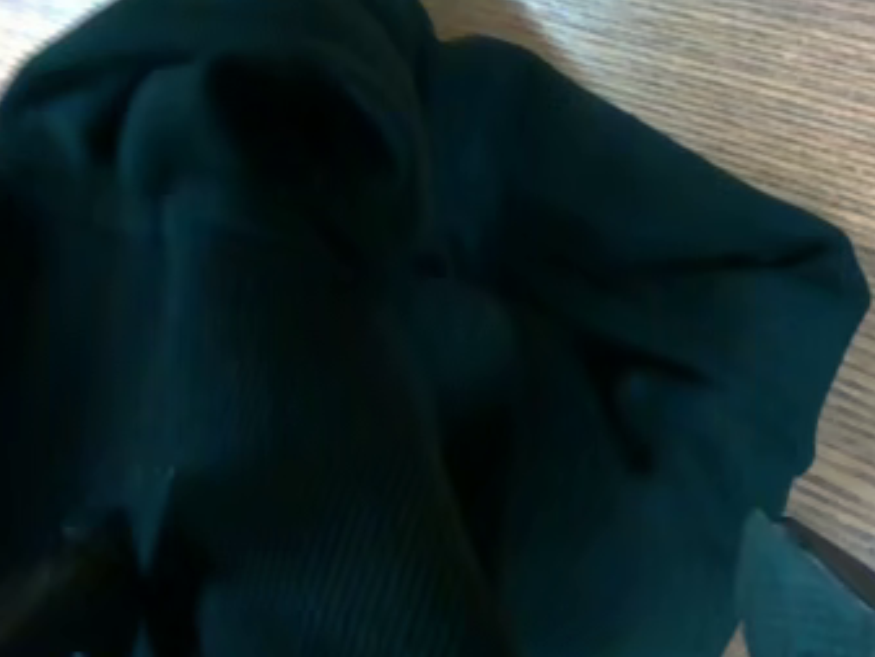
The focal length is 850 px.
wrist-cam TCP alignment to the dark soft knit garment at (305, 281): 2.0 cm to the left; 2.2 cm up
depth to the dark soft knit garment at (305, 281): 10.9 cm
